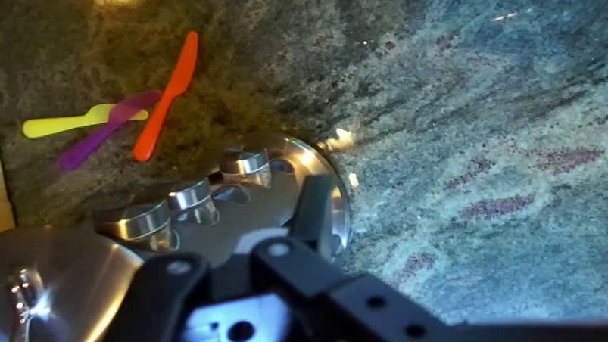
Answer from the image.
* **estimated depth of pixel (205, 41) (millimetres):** 648
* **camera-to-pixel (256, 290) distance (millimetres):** 115
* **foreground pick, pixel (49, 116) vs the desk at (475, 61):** desk at (475, 61)
